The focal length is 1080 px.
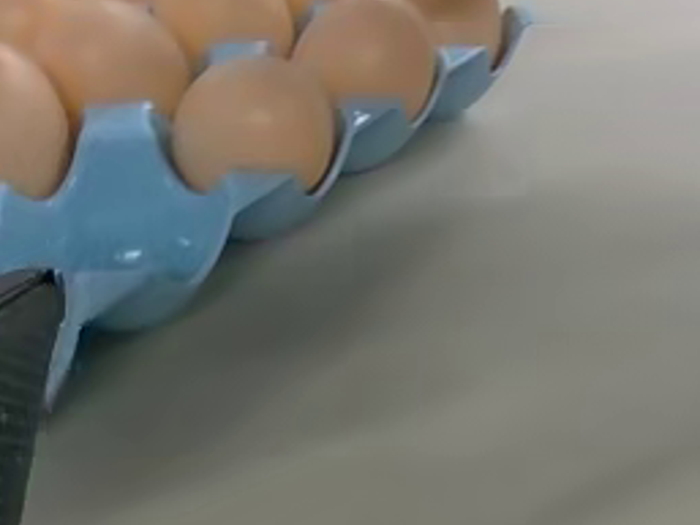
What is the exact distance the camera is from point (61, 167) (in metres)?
0.252

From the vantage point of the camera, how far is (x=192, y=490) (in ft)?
0.707

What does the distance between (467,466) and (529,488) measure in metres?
0.013

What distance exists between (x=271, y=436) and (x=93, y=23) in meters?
0.114

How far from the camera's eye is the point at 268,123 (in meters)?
0.256

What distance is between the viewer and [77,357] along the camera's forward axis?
9.84 inches

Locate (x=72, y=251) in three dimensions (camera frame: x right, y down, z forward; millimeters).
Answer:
(-61, -2, 234)

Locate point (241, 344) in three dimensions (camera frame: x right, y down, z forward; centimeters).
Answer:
(-2.6, 1.9, 25.4)

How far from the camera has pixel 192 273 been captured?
0.236 m

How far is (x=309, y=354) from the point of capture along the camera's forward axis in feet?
0.824

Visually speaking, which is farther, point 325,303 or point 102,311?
point 325,303

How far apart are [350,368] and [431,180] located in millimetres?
86

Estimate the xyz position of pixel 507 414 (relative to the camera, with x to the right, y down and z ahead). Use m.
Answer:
(0.034, 0.033, 0.234)

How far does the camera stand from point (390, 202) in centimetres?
30.5

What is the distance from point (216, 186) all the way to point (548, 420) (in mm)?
91

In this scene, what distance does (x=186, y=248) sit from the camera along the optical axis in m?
0.237

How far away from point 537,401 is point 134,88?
12.2 cm

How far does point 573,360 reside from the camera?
9.79 inches

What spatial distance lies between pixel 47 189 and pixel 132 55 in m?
0.042
